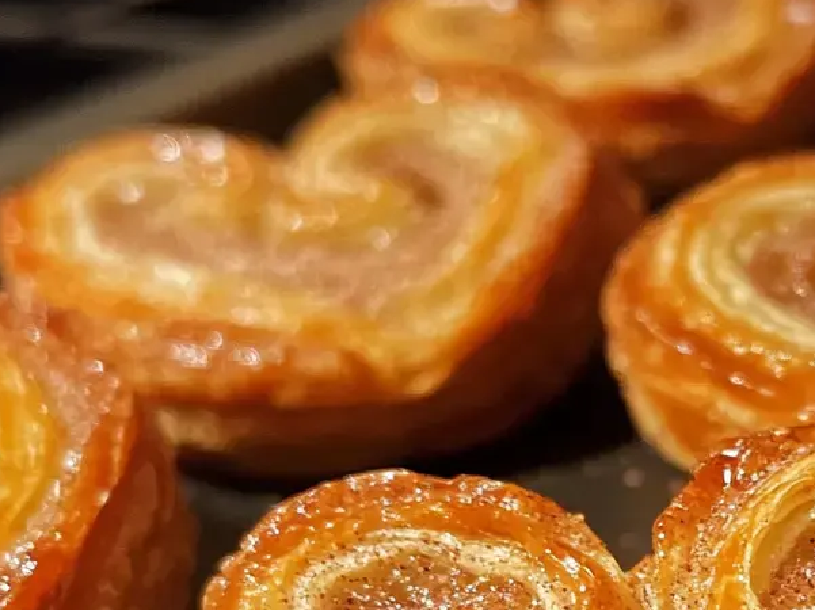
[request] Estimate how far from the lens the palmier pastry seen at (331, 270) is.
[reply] 12.9 inches
